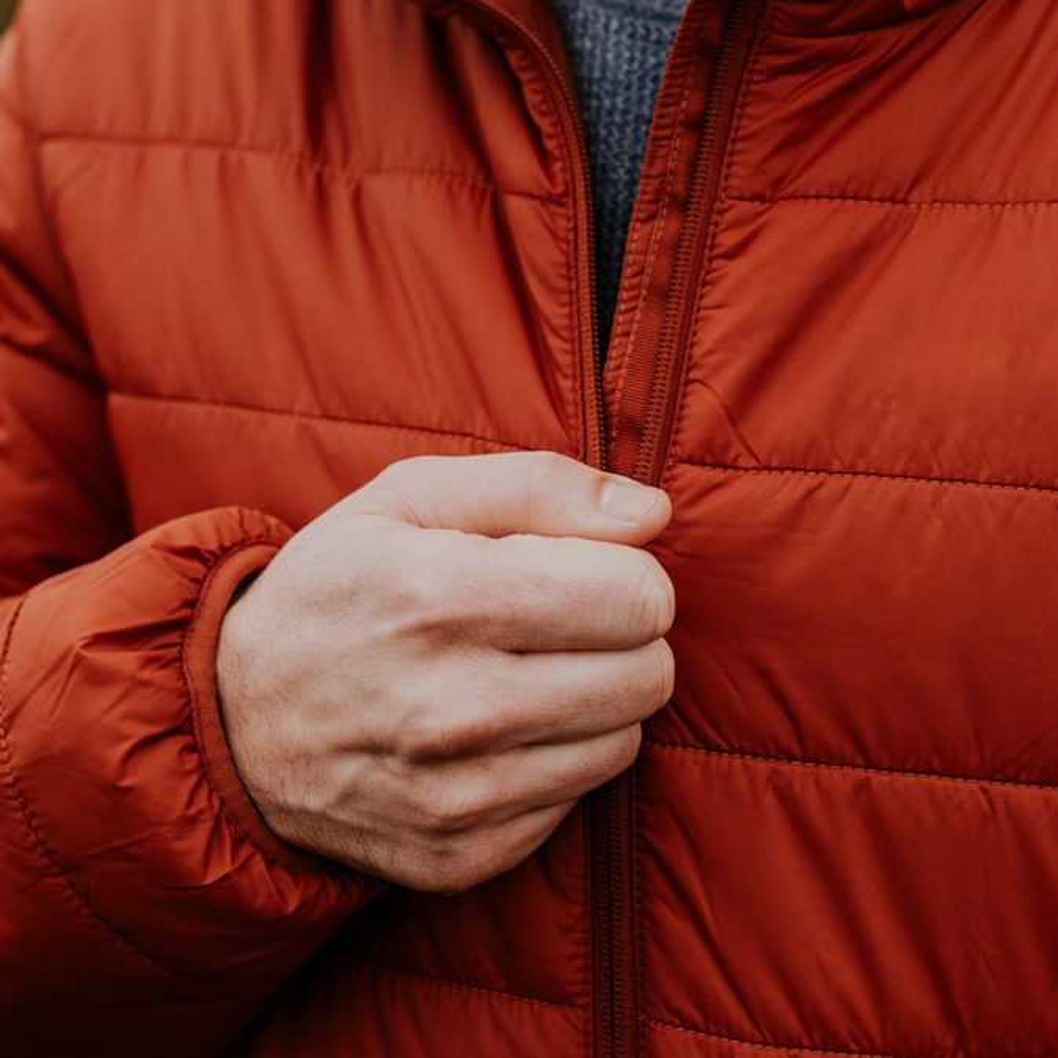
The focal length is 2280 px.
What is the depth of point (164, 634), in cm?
64.7
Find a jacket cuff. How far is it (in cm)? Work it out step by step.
Pixel: (207, 704)
Edges: (211, 565), (269, 860)
Size in the image = √((269 - 211)² + (860 - 565)²) = 301 px
Real size ≈ 8.5 cm
Depth = focal length · real size / size in the image = 2280 · 8.5 / 301 = 64.4 cm
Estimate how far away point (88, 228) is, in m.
0.717
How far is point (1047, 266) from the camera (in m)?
0.597
